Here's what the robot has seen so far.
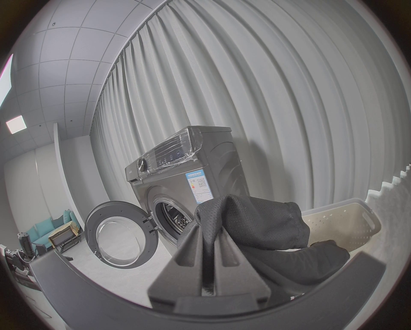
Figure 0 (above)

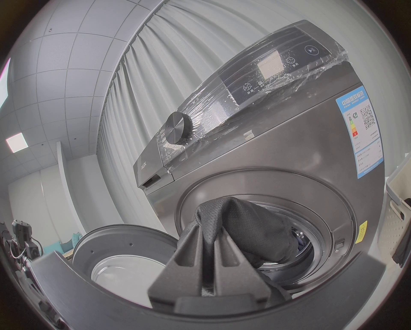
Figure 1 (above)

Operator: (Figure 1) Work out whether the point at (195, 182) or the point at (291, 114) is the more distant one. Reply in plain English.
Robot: My answer is the point at (195, 182).
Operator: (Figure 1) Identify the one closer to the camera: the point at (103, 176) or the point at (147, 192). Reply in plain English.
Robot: It looks like the point at (147, 192) is nearer.
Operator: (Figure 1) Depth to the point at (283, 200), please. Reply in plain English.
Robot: Roughly 14.8 cm.
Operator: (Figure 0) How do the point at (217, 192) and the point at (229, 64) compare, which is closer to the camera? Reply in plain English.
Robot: Looks like the point at (217, 192).
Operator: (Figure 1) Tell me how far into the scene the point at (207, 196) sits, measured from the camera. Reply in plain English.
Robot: It's about 22.4 cm away.
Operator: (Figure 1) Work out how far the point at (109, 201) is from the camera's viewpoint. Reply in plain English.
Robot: 282.4 cm.
